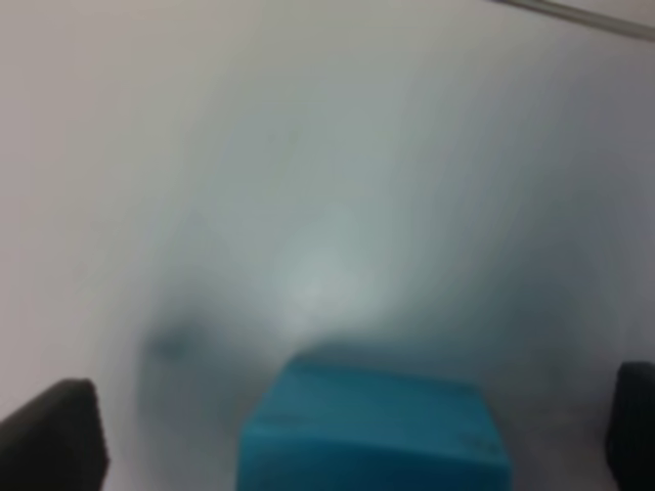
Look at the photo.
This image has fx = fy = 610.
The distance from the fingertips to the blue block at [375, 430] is 0.01 metres.
